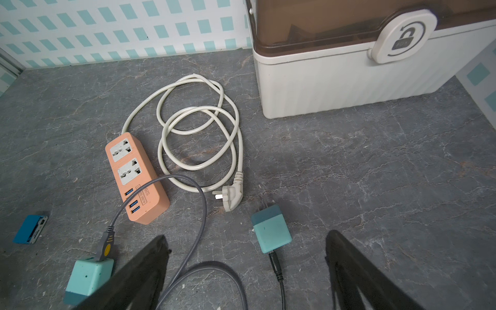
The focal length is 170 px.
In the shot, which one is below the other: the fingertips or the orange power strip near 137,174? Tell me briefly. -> The fingertips appear below the orange power strip near 137,174 in the shot.
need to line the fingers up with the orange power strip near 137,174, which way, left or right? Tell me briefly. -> Left.
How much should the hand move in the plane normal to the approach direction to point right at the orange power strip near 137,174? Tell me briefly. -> You'd move 176mm to the left and 72mm down.
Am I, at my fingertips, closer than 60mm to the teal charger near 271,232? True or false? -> False.
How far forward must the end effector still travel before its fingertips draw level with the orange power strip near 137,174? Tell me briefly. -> Approximately 172mm.
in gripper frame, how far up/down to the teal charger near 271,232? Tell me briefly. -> You'd move 100mm down.
